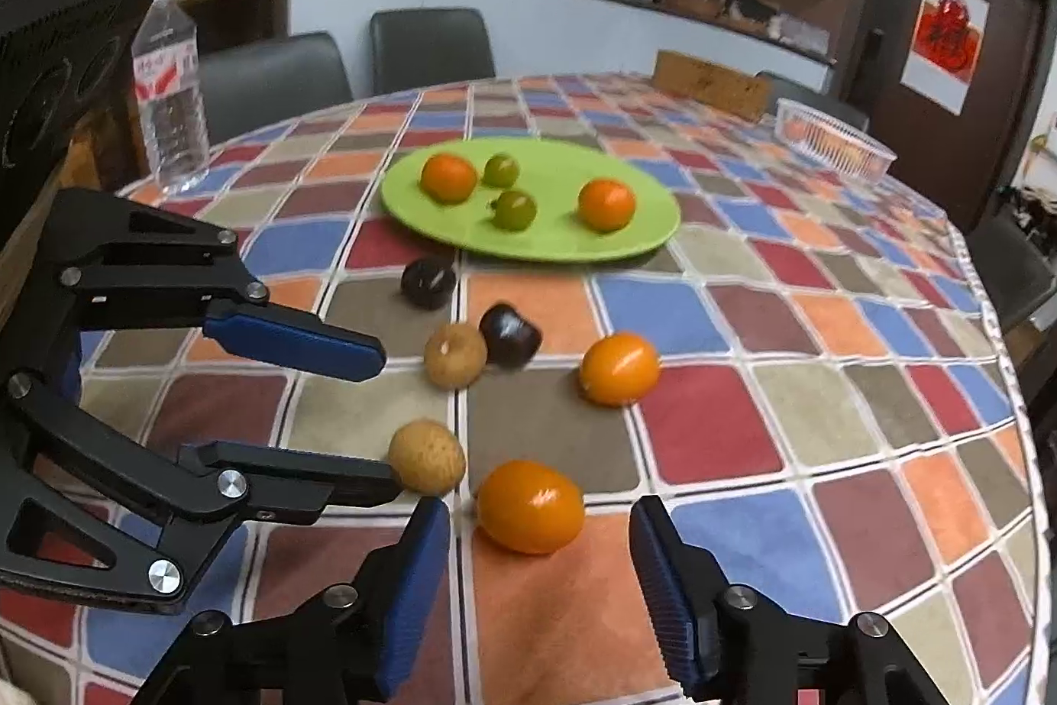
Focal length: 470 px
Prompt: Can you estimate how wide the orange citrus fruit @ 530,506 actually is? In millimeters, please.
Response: About 35 millimeters.

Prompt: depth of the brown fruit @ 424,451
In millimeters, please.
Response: About 156 millimeters.

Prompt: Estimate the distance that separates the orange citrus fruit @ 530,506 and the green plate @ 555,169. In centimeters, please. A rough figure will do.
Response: About 33 centimeters.

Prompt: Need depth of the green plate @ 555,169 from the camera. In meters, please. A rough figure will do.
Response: About 0.38 meters.

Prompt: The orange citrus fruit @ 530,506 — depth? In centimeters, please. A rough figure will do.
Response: About 14 centimeters.

